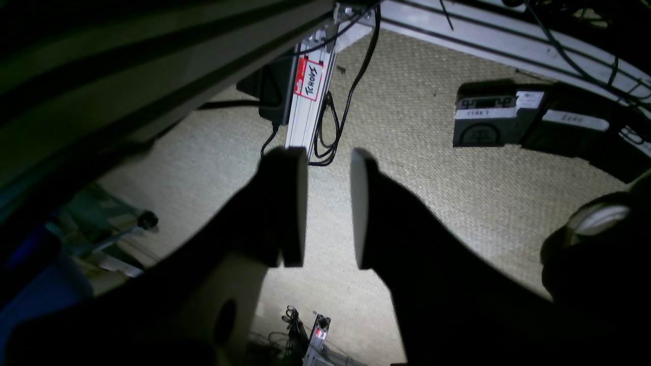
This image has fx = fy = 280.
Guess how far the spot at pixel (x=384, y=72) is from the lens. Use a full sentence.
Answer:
The depth of the spot at pixel (x=384, y=72) is 605 mm.
